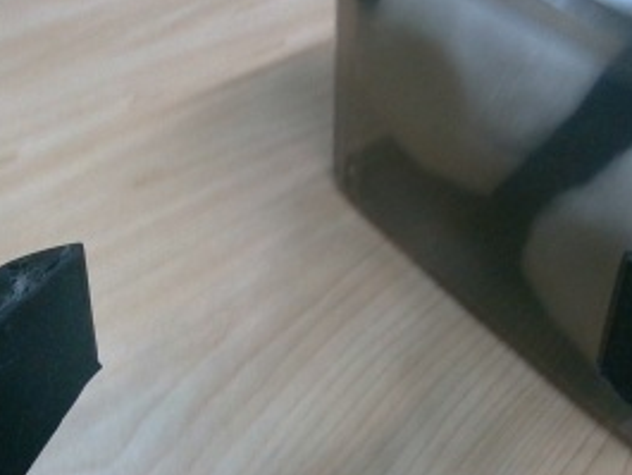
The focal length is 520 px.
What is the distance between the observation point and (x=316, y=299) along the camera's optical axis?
21.2 centimetres

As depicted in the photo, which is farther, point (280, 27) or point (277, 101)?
point (280, 27)

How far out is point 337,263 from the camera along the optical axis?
0.735 feet

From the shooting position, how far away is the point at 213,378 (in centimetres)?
18.5

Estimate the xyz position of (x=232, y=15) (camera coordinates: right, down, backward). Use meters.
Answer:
(-0.057, -0.151, -0.354)

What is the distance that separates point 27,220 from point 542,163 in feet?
0.679

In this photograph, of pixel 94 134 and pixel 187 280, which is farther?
pixel 94 134

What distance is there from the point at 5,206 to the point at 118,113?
0.079 metres

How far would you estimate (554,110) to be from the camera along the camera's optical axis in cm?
15.0

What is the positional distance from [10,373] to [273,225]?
173mm

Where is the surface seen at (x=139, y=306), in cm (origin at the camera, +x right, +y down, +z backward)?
(-7.0, 2.7, -20.2)

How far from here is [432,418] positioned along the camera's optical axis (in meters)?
0.184

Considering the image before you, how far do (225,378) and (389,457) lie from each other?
63 millimetres

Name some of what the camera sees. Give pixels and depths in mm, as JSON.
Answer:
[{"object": "container wall", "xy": [509, 142], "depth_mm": 165}]

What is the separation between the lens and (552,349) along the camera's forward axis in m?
0.190

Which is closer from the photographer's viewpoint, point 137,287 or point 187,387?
point 187,387

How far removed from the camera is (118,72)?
0.301 m

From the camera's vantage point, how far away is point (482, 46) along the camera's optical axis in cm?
15.7
